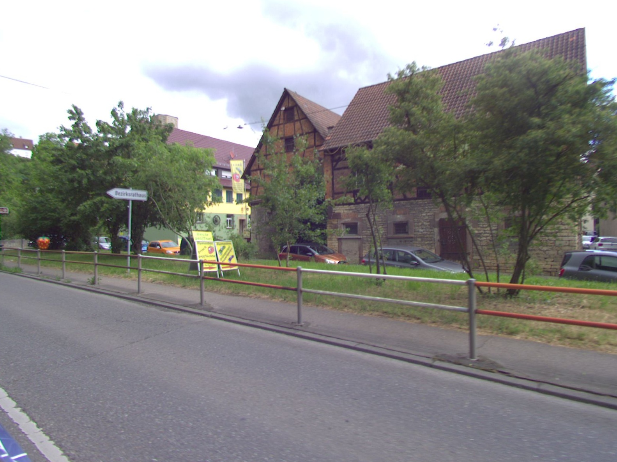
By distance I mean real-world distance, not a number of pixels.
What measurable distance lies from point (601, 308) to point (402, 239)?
1393cm

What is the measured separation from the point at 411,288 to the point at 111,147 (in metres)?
14.9

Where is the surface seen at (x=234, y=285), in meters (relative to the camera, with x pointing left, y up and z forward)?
(1.77, -1.27, 9.27)

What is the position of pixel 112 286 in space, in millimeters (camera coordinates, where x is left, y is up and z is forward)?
(5185, -1430, 10077)

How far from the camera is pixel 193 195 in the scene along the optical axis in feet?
44.2

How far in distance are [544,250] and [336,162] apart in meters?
11.3

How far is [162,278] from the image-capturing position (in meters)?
11.1

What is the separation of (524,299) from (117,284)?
31.7 feet

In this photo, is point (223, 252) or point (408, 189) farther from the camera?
point (223, 252)

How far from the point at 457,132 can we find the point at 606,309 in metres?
3.76

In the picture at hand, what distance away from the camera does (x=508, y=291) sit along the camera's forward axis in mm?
7599

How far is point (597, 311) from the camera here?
6.30 metres

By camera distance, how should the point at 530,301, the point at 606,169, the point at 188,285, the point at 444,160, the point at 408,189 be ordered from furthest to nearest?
the point at 188,285
the point at 408,189
the point at 530,301
the point at 444,160
the point at 606,169

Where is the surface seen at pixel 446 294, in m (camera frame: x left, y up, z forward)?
(-2.85, -1.27, 8.14)

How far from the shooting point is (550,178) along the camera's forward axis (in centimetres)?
563

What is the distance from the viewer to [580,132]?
524 centimetres

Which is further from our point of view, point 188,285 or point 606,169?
point 188,285

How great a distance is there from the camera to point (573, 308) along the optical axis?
6654 mm

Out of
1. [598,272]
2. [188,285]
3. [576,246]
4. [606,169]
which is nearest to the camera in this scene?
[606,169]

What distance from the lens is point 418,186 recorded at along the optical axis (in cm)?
855

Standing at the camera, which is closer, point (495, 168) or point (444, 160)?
point (495, 168)

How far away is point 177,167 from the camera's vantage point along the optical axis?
13.7 m

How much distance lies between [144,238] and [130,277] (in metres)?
7.29
